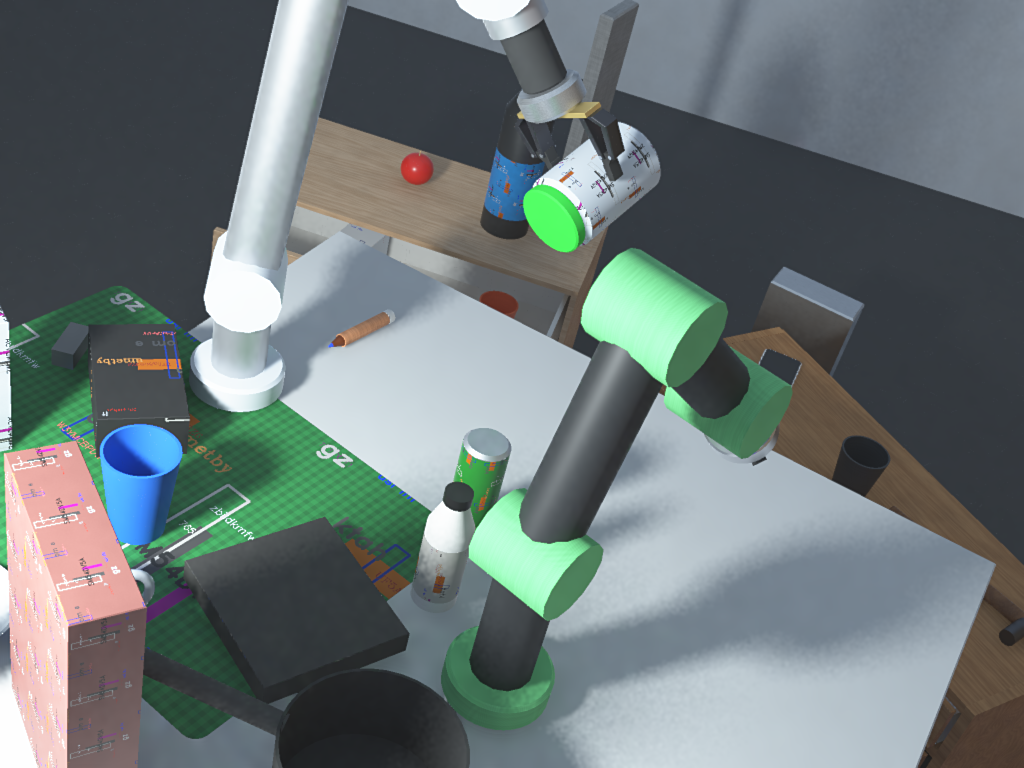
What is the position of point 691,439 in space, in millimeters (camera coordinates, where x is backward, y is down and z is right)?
(-1762, 71, 231)

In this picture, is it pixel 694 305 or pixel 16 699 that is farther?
pixel 16 699

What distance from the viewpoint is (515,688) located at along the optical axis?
1.342 meters

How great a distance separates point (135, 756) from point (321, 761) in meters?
0.213

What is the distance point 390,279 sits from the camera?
1.899 meters

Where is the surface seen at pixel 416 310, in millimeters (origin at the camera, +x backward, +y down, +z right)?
(-1856, -100, -129)

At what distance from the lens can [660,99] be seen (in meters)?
4.535

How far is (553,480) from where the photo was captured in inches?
47.56

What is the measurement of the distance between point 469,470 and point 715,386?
1.091 ft

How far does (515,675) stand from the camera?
1.327m

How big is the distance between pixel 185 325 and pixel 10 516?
6.784 feet

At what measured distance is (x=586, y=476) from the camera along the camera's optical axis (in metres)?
1.197

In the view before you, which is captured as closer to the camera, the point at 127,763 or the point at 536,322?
the point at 127,763

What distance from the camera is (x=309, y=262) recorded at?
1.891 meters

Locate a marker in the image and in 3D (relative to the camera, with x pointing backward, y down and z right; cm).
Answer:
[363, 328], at (-177.3, -7.2, -19.2)

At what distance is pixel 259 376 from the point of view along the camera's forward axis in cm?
162.8

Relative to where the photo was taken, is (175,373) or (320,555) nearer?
(320,555)

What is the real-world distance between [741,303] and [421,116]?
115.8 cm
